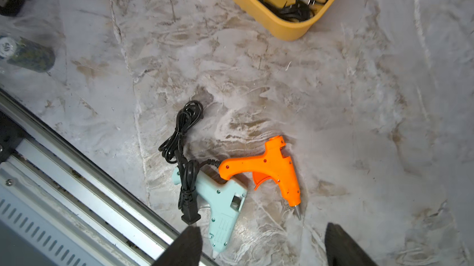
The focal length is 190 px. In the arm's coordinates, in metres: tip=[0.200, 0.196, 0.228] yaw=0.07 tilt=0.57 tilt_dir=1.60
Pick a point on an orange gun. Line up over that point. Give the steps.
Orange gun: at (269, 166)
Spot straight below the gripper: (261, 176)
Gap right in the image ≈ 0.011 m
Gap up in the image ≈ 0.015 m
Image right, in the arm's axes = (cos(yaw), sin(yaw)) = (cos(0.07), sin(0.07)) = (0.998, 0.070)
Image up, in the arm's axes = (-sin(yaw), cos(yaw)) = (-0.070, 0.998)
Move = gap right * image right + gap up * image up = 0.011 * (0.998, 0.070) + 0.015 * (-0.070, 0.998) = (0.010, 0.016) m
Target = tip + move = (0.200, 0.196) + (0.010, 0.016) = (0.210, 0.212) m
Length of the move = sqrt(0.010^2 + 0.016^2) = 0.019 m
Lined up before the move (within 0.02 m)? 0.019 < 0.02, so yes
